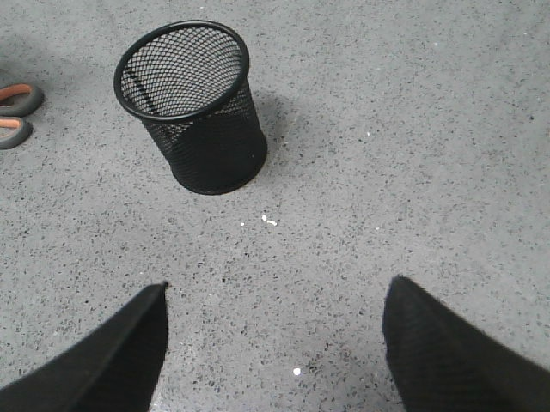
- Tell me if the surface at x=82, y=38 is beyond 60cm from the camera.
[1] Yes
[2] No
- 2
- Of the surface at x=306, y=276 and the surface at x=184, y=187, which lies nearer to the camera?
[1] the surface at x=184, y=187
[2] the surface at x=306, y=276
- 2
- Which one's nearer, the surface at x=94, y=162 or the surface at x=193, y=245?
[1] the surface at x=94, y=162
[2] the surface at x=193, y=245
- 2
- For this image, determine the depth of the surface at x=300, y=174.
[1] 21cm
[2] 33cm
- 2
